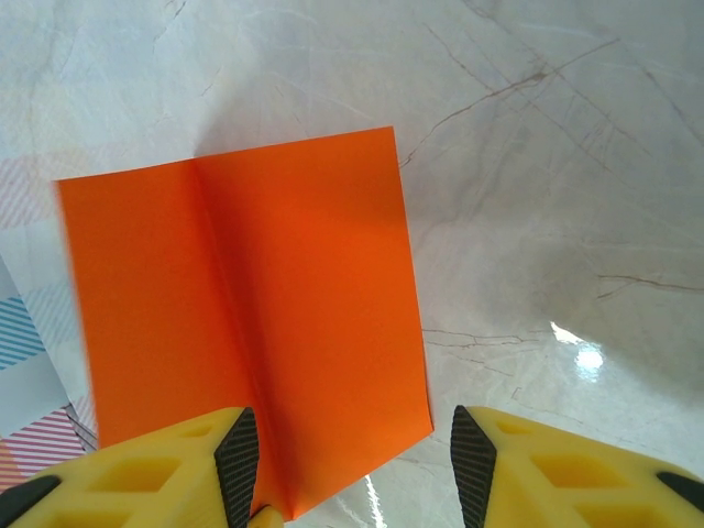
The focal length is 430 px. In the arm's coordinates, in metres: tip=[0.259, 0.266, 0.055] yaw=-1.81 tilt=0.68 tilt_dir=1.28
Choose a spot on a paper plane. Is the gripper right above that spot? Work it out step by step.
Paper plane: at (254, 331)
Where the gripper would land: (453, 334)
Offset right in the image ≈ -0.078 m
Offset up in the image ≈ -0.024 m
Image right, in the arm's axes = (cos(yaw), sin(yaw)) = (cos(-1.81), sin(-1.81)) = (-0.237, -0.972)
Image up, in the arm's axes = (-sin(yaw), cos(yaw)) = (0.972, -0.237)
Move = offset right × image right + offset up × image up = -0.078 × (-0.237, -0.972) + (-0.024) × (0.972, -0.237) = (-0.005, 0.082) m
Goal = tip + move = (0.259, 0.266) + (-0.005, 0.082) = (0.254, 0.348) m
Distance to move = √((-0.005)² + 0.082²) = 0.082 m
Lined up (within 0.02 m)? 0.082 ≥ 0.02, so no
